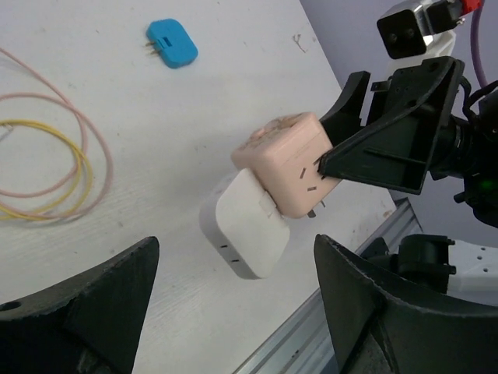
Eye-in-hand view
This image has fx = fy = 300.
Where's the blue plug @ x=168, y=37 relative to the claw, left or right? Left
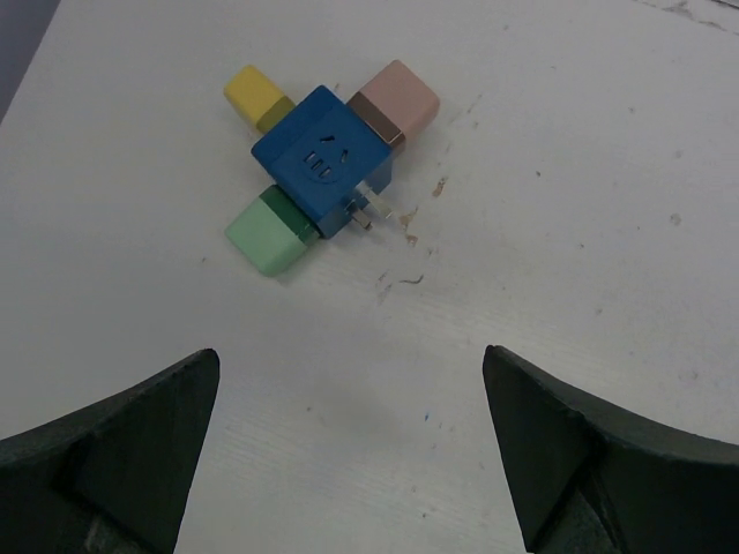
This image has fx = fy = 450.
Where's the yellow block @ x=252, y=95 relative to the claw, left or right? Left
